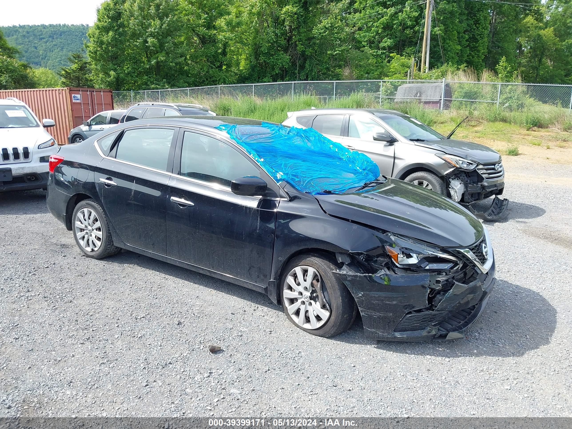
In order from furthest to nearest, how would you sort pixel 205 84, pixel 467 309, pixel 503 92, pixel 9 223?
pixel 205 84 → pixel 503 92 → pixel 9 223 → pixel 467 309

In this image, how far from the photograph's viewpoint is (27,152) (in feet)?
26.0

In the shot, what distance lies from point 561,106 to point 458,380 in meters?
18.2

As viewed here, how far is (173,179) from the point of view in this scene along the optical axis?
14.8 ft

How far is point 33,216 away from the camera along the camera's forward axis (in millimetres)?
7309

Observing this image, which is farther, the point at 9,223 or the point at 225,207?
the point at 9,223

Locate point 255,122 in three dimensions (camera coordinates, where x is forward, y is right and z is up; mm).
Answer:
(5164, -339, 1041)

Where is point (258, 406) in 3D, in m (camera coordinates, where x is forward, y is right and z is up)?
(2.89, -0.17, -1.22)

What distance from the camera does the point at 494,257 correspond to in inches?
220

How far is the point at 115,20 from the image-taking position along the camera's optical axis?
36469mm

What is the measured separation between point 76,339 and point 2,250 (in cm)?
276

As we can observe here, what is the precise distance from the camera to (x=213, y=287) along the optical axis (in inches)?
185

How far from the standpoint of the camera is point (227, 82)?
38531mm

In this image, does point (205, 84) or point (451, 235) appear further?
point (205, 84)

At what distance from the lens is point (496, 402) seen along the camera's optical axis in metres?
2.96

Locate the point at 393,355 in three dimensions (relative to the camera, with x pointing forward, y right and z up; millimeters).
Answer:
(3537, 833, -1092)

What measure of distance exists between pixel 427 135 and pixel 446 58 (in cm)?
3606

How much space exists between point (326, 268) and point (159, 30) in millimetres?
37363

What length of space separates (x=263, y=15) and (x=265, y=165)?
1421 inches

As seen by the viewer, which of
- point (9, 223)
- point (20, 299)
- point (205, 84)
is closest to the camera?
point (20, 299)

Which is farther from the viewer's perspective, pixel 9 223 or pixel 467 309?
pixel 9 223

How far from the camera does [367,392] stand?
3068mm

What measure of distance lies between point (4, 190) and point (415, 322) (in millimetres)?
7215
